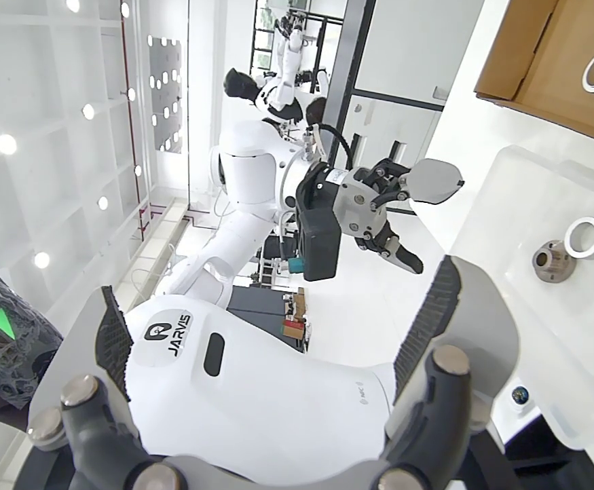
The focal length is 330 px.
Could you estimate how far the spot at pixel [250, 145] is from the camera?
Estimated at 389 mm.
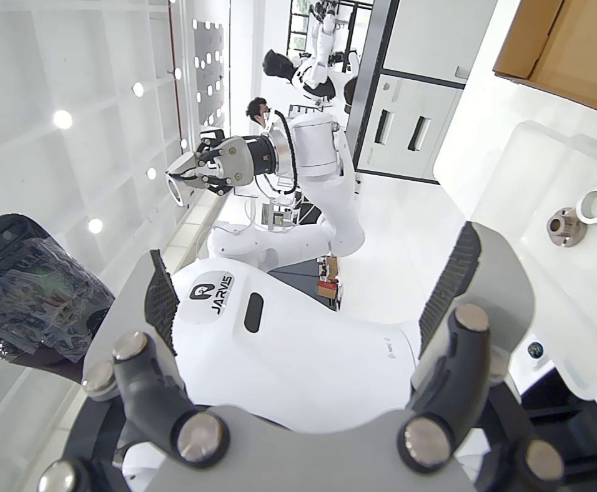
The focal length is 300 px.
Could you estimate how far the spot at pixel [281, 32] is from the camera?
Estimated at 5474 mm.
